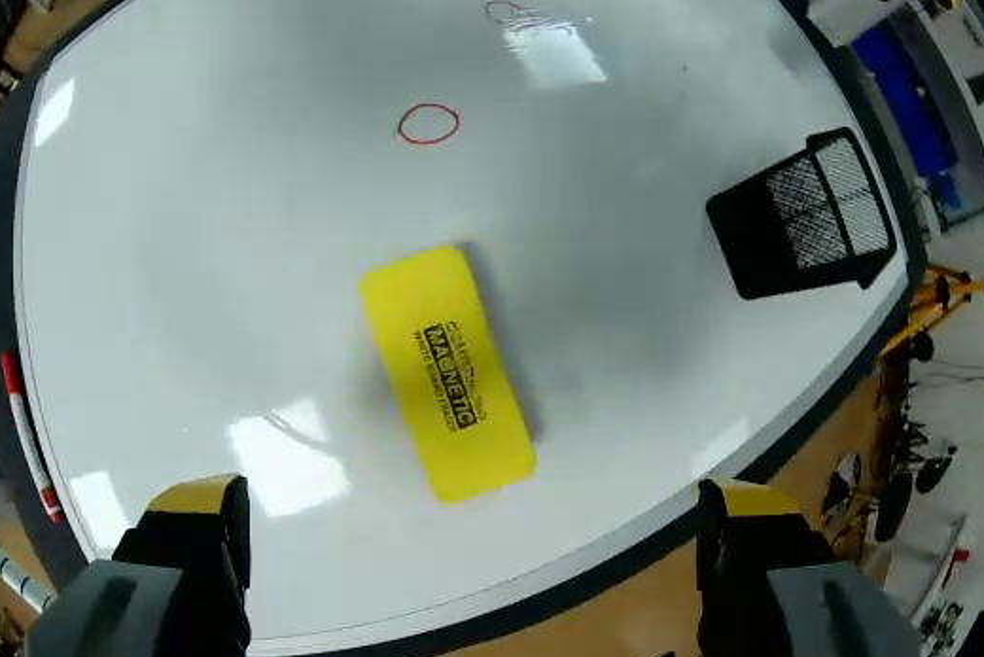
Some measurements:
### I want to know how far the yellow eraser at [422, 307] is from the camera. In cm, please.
~17.1 centimetres

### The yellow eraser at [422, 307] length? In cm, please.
~10.9 centimetres

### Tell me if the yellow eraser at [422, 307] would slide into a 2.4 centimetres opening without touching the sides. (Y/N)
N

